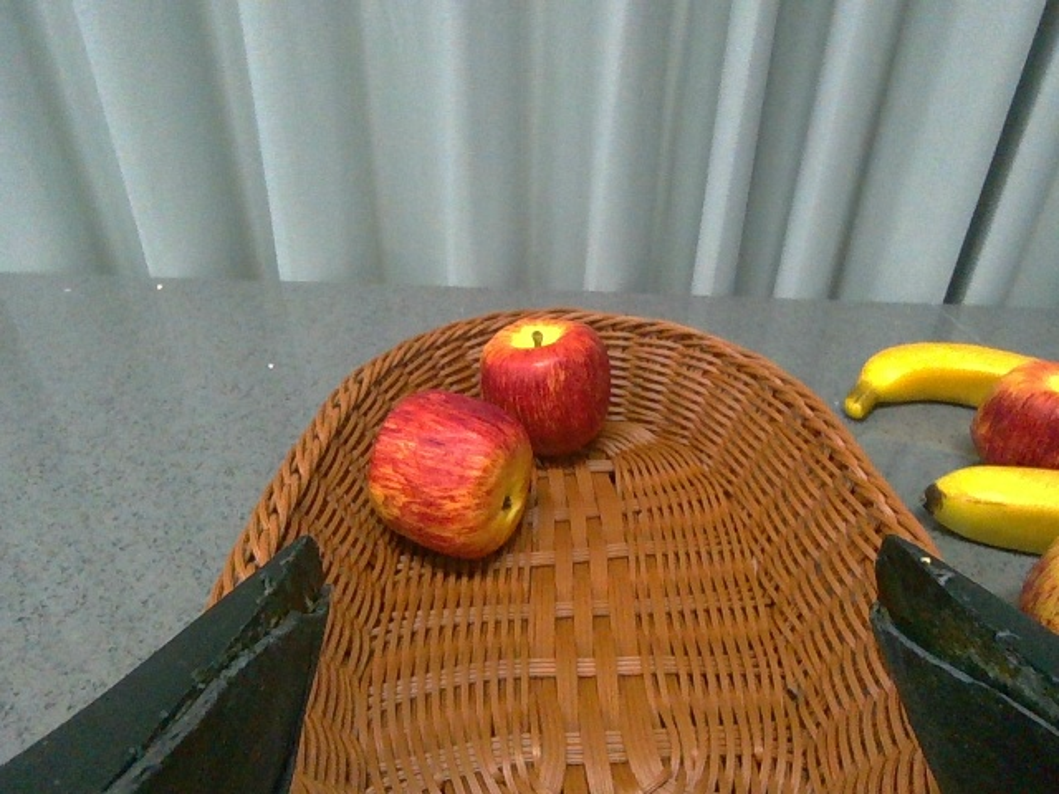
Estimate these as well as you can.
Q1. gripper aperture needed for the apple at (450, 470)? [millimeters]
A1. It measures about 69mm.

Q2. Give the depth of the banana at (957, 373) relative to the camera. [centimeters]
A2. Approximately 43.5cm.

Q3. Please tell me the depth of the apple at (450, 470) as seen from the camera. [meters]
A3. 0.259m from the camera.

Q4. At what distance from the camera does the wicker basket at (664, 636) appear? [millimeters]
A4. Around 261mm.

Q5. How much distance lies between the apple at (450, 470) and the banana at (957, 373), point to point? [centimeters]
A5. roughly 36.4cm

